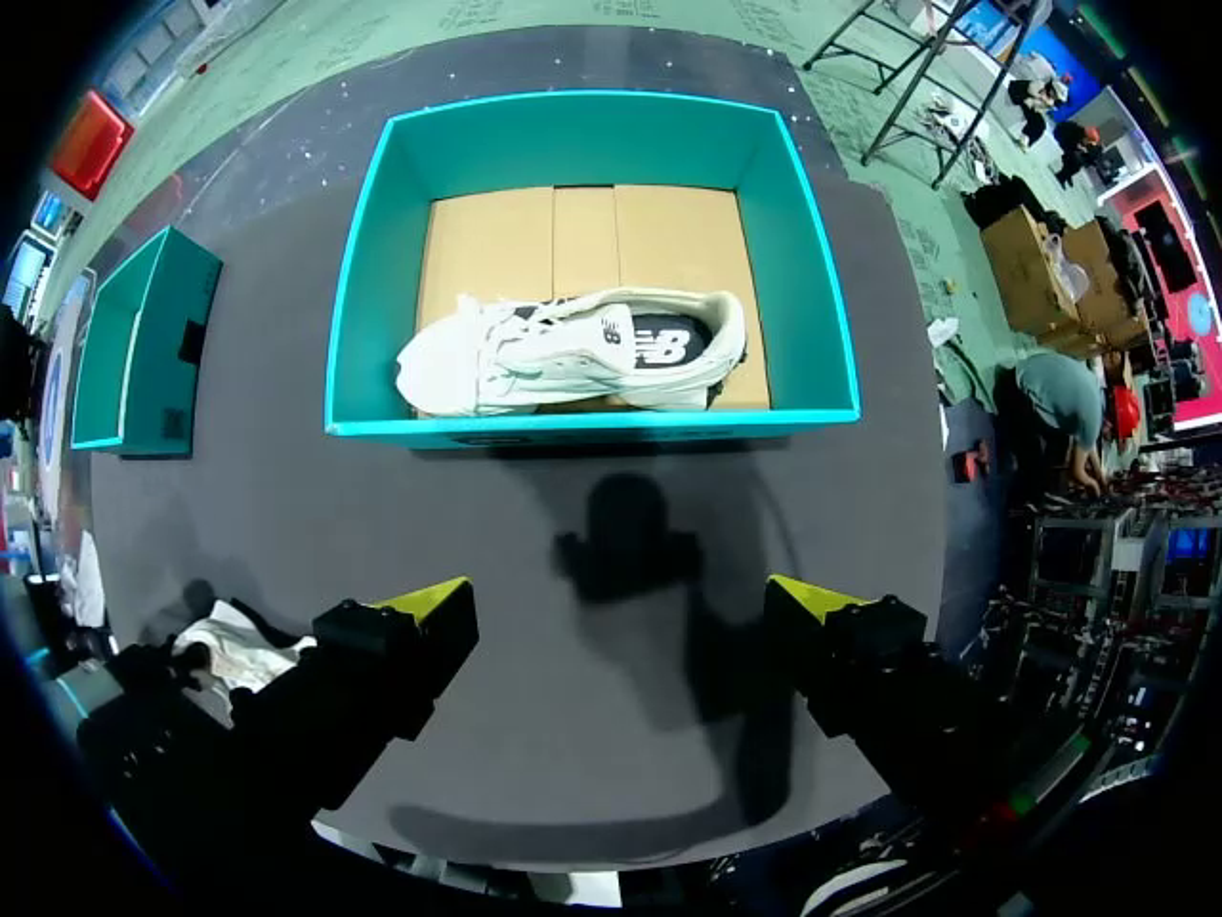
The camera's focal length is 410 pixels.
Length of the straight line joining the white sneaker at pixel column 659, row 348 and the white tongue at pixel column 600, row 335?
3 inches
Would you say the white tongue or the white sneaker at pixel column 659, row 348 is farther from the camera?
the white sneaker
How wide must the gripper open to fit around the white sneaker at pixel column 659, row 348?
3 inches
